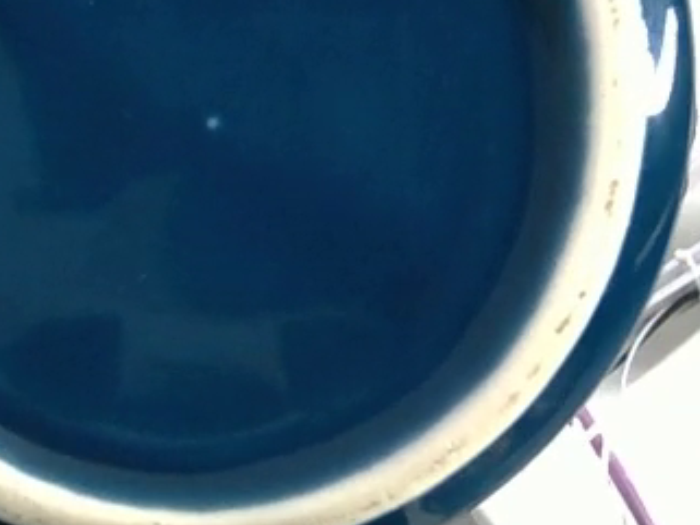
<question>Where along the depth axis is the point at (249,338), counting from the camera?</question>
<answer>About 3.1 in</answer>
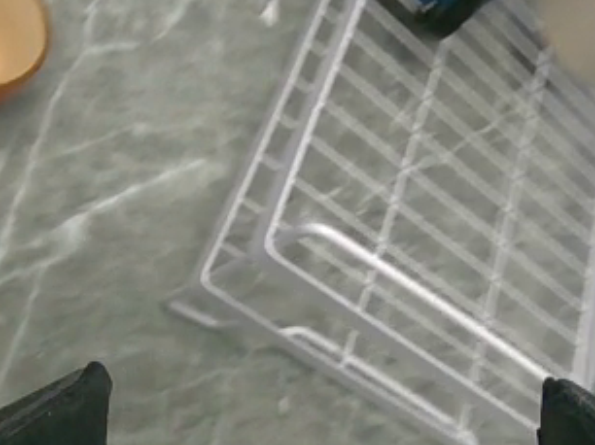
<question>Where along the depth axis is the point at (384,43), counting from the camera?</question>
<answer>About 20.5 in</answer>
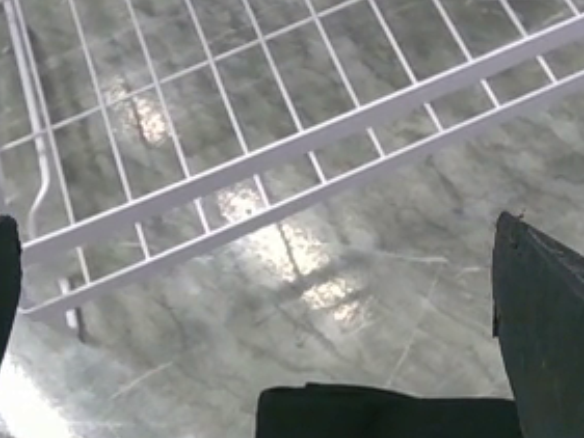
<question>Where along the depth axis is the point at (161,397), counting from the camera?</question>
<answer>About 14.3 in</answer>
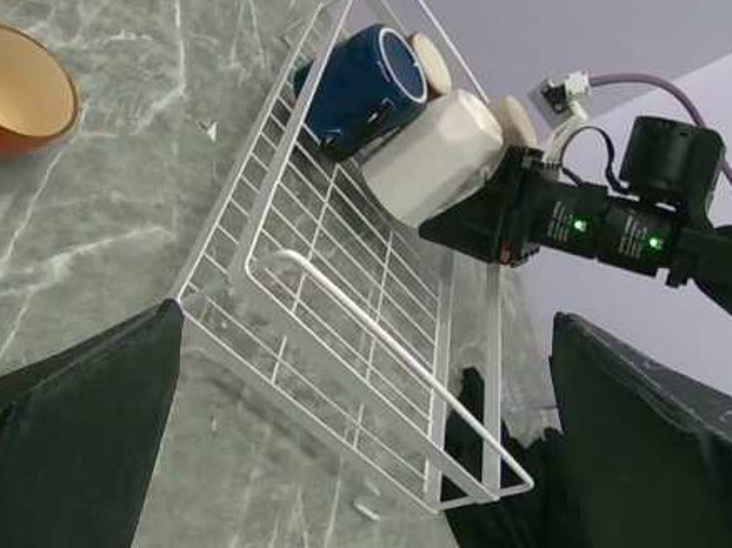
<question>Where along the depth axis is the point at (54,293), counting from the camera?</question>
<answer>About 14.4 in</answer>
